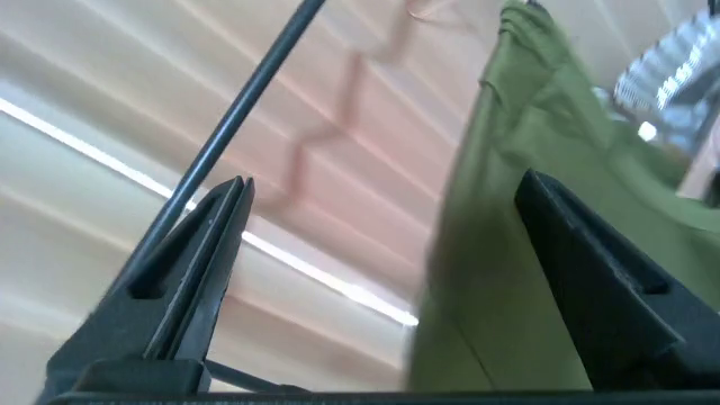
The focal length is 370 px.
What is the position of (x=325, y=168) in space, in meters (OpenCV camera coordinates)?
(-0.054, -0.060, 0.676)

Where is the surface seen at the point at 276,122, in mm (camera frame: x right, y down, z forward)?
(-134, -134, 624)

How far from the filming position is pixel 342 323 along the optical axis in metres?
0.790

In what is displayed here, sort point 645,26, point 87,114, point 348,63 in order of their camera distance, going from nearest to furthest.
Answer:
point 87,114 < point 348,63 < point 645,26

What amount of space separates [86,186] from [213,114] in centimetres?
21.0

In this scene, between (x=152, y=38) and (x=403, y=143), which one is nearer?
(x=152, y=38)

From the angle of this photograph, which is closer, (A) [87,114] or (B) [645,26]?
(A) [87,114]

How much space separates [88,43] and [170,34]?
0.107 metres

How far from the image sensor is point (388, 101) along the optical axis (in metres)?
0.717

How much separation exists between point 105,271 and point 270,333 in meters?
0.312

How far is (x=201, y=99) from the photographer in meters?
0.583

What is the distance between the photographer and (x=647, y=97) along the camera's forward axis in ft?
2.737

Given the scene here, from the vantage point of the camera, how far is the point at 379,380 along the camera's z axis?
885mm

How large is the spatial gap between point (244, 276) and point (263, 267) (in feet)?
0.150

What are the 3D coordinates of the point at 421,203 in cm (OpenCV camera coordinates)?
(14.8, 0.5, 82.4)

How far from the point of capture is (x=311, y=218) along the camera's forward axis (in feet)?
2.407

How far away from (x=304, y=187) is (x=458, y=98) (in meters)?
0.407

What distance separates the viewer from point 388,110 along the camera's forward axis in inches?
28.62

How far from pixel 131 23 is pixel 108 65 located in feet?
0.230

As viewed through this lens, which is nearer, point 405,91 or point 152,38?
point 152,38

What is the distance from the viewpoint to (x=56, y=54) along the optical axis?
0.506 metres

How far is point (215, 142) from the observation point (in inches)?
16.23

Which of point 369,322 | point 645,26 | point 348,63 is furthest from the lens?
point 645,26
